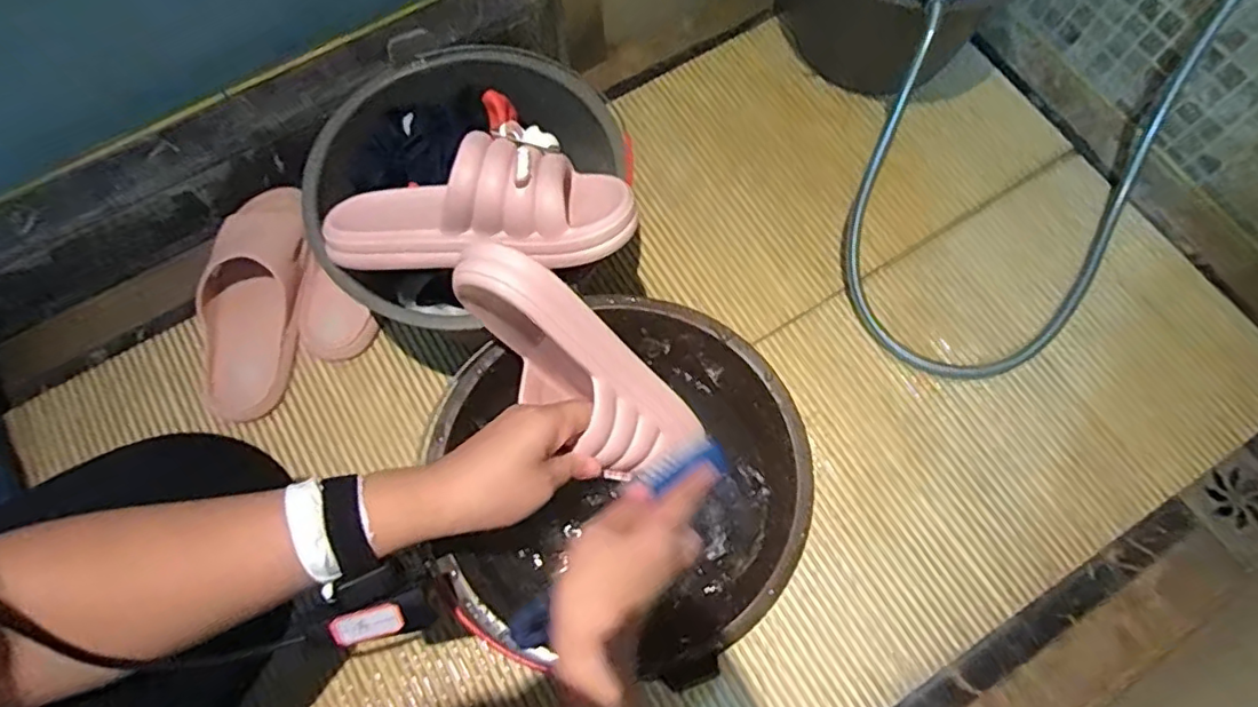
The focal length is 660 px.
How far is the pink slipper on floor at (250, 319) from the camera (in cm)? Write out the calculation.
Edge pixels: (259, 194), (238, 423)
True size: about 25.1 cm
Size in pixels = sqrt((259 - 238)^2 + (423 - 194)^2) = 230 px
Distance = focal length * true size / size in pixels = 660 * 25.1 / 230 = 72.0 cm
